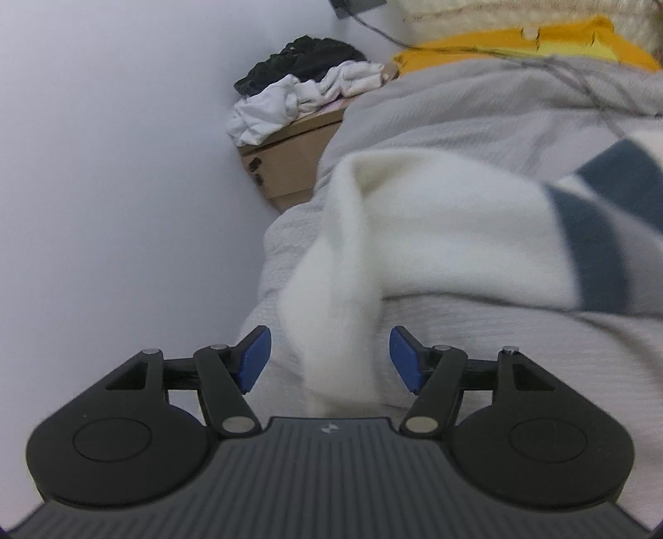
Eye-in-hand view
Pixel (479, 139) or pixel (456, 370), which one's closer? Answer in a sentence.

Of pixel (456, 370) and pixel (479, 139), the shallower in depth is pixel (456, 370).

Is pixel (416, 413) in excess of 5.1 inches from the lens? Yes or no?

No

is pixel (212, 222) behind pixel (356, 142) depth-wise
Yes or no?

Yes

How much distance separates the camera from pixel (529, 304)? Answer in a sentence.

Relative to the camera, pixel (529, 304) sits at a depth of 6.7 inches.

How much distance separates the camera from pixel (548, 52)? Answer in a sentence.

Pixel (548, 52) appears at a camera distance of 15.8 inches.

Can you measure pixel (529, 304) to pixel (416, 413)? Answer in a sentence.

The distance from pixel (529, 304) to pixel (416, 413) is 5.9 inches.

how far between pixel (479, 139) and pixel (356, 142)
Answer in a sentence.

A straight line from pixel (479, 139) to pixel (356, 142) would be 7.5 inches long.

